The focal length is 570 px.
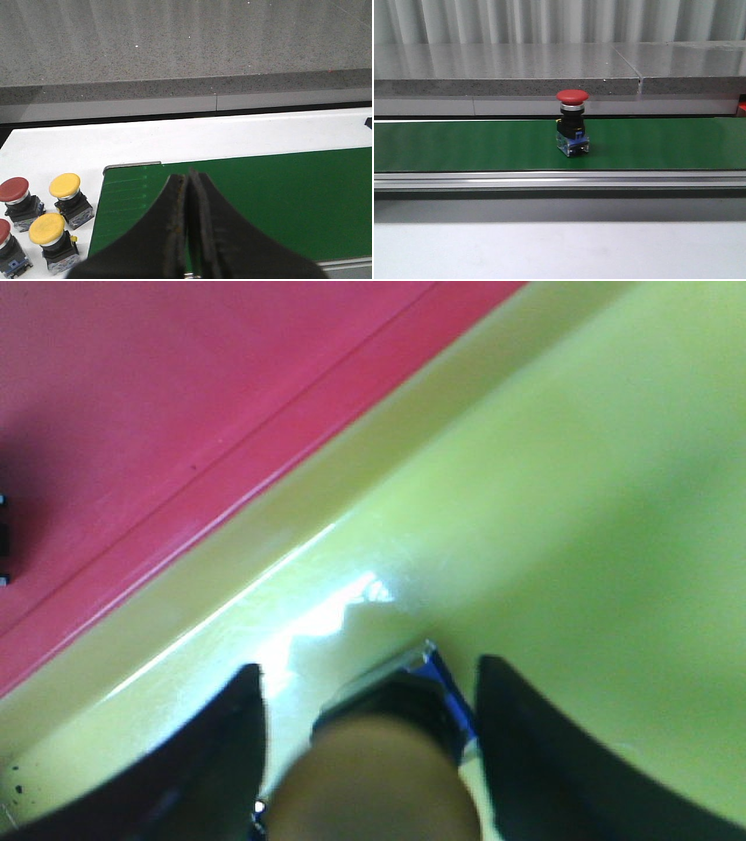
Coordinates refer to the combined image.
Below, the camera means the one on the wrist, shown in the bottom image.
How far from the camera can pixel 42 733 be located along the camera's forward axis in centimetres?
18.7

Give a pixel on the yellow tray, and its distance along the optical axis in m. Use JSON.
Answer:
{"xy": [559, 514], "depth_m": 0.173}

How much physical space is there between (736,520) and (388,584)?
10.2cm

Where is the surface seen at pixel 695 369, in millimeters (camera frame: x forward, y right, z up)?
(168, 95, 52)

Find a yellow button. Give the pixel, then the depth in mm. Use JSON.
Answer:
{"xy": [378, 778], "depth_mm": 94}

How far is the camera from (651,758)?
0.168 meters

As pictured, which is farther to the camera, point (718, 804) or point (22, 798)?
point (22, 798)

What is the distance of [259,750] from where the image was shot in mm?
106

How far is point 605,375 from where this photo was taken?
17.2 centimetres

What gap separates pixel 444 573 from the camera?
0.177 meters

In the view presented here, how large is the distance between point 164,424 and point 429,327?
0.090 m

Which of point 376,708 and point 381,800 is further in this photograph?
point 376,708

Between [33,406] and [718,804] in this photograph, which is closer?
[718,804]

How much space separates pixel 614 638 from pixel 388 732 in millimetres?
98

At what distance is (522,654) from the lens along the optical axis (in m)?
0.174

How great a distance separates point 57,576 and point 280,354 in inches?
4.09

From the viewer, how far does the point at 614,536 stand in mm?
171

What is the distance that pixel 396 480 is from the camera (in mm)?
179

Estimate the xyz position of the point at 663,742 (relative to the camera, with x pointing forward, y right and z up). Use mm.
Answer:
(168, 85, -56)
